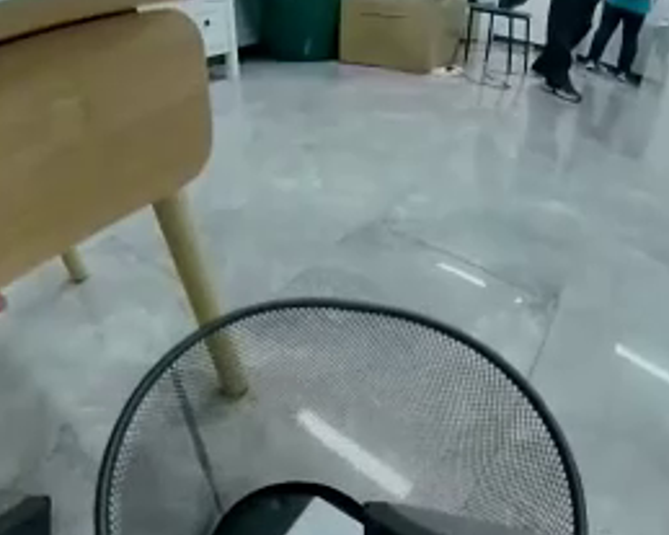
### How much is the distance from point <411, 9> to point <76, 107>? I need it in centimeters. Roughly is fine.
Around 248 centimeters, point to point.

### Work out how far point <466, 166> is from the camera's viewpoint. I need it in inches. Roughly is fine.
About 47 inches from the camera.

